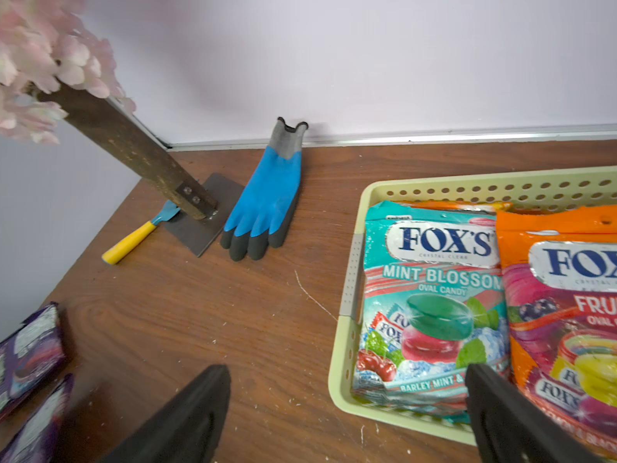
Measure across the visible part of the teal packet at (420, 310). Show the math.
Real span: about 11.5 cm
Opposite edges: (363, 306), (506, 318)
Span in pixels = sqrt((506 - 363)^2 + (318 - 306)^2) = 144 px
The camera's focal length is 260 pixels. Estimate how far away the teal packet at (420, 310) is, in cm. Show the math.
Distance from the camera = focal length * real span / span in pixels = 260 * 11.5 / 144 = 20.8 cm
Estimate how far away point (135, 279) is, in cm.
49.4
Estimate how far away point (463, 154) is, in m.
0.406
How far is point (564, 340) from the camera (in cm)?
18.1
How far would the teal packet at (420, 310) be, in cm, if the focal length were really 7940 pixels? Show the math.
Distance from the camera = focal length * real span / span in pixels = 7940 * 11.5 / 144 = 634.1 cm
